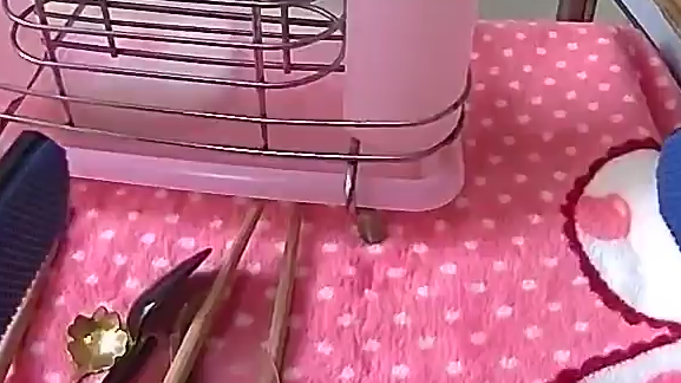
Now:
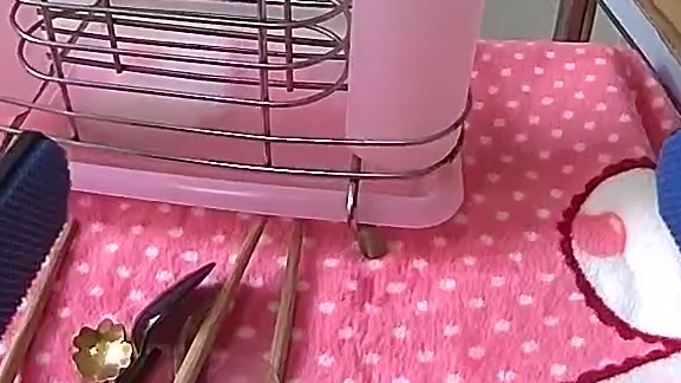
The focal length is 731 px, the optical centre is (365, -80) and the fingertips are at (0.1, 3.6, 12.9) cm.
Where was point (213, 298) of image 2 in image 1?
[210, 284]
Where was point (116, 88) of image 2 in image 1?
[111, 71]
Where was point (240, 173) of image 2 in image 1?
[237, 156]
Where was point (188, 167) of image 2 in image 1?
[184, 150]
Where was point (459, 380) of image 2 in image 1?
[461, 367]
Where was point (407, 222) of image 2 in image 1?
[407, 206]
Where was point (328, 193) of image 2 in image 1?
[326, 176]
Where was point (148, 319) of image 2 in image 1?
[143, 307]
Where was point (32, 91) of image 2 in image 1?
[27, 77]
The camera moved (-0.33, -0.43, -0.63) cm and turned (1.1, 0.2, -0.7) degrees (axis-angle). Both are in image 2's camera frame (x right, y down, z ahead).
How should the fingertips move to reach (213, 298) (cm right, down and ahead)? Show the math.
In image 1: (210, 284)
Lens distortion: large, but it has little effect on this depth
Corrected for the turn = (210, 284) rotated by (-1.1, -0.2, 0.7) degrees = (201, 300)
Parallax in x = 201 − 213 = -12 px
Pixels from centre = 201 − 365 = -164 px
Depth = (focal length × move right − pixels from centre × move ahead) ÷ parallax = (731 × (-0.33) − (-164) × (-0.63)) ÷ (-12) = (-241.23 − 103.32) ÷ (-12) = -344.55 ÷ (-12) = 28.7 cm
Right of the camera ≈ -6.7 cm
Down from the camera ≈ 16.7 cm
From the fingertips = (right, down, depth) − fingertips = (-6.7, 16.7, 28.7) − (0.1, 3.6, 12.9) = (-6.8, 13.1, 15.8) cm
If I closed now, would that point be between the fingertips? no
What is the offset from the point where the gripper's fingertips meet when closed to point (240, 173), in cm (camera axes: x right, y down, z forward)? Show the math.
In image 1: (237, 156)
Lens distortion: too large to triangulate
Estimated depth ≈ 31.6 cm
Right of the camera ≈ -5.7 cm
Down from the camera ≈ 11.5 cm
From the fingertips = (right, down, depth) − fingertips = (-5.7, 11.5, 31.6) − (0.1, 3.6, 12.9) = (-5.8, 7.9, 18.7) cm
If I closed now, would that point be between the fingertips? no
